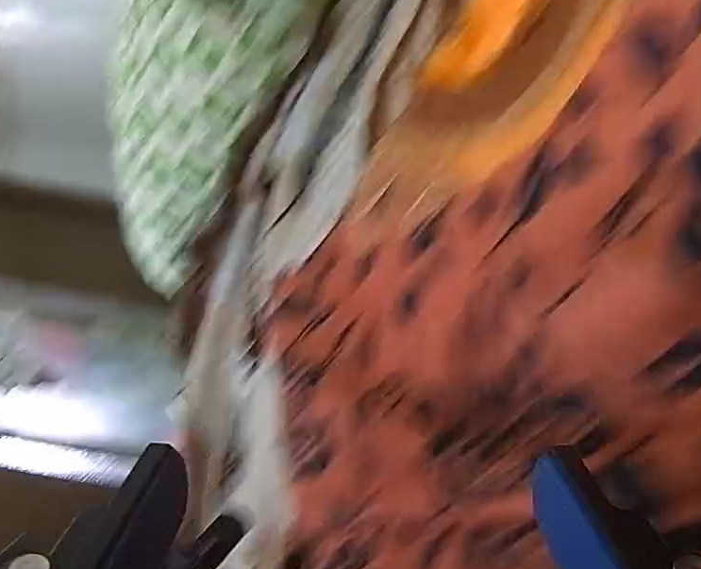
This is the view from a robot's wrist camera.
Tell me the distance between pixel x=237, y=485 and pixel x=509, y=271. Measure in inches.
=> 17.1 in
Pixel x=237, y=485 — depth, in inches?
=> 21.4 in
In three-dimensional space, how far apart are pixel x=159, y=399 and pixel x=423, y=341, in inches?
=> 38.8 in
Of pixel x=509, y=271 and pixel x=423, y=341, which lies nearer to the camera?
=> pixel x=509, y=271
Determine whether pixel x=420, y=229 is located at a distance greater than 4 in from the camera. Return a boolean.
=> true
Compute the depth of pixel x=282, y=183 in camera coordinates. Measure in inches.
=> 20.5 in
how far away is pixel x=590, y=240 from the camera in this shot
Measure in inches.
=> 6.4 in
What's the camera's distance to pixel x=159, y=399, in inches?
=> 43.9 in
